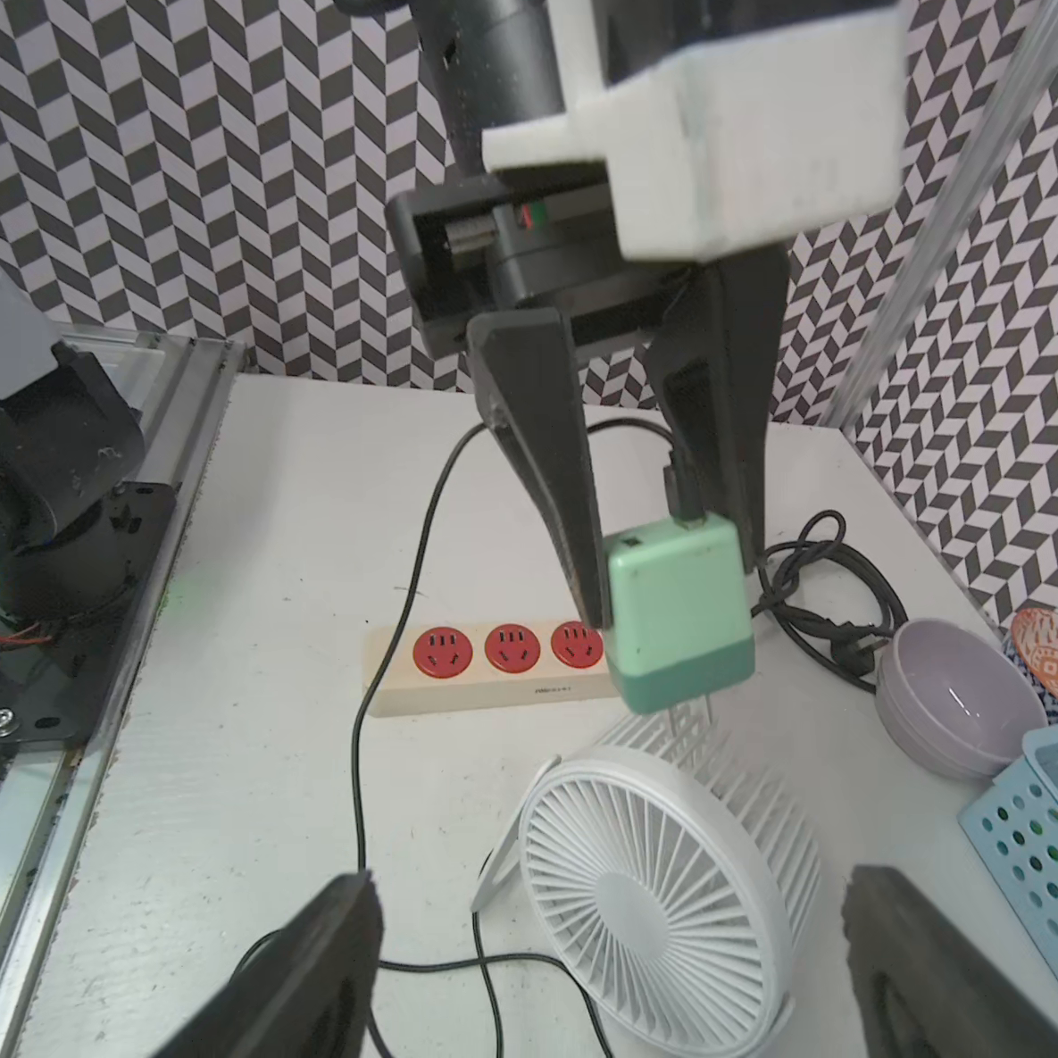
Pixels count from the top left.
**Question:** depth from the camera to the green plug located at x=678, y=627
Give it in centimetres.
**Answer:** 15.8 centimetres

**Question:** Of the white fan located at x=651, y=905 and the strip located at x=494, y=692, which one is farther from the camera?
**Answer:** the strip

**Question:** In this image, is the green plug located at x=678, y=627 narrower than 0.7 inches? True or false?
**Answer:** false

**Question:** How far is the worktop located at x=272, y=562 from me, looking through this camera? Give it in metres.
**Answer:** 0.434 metres

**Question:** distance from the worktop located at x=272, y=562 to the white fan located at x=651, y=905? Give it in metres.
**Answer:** 0.336 metres

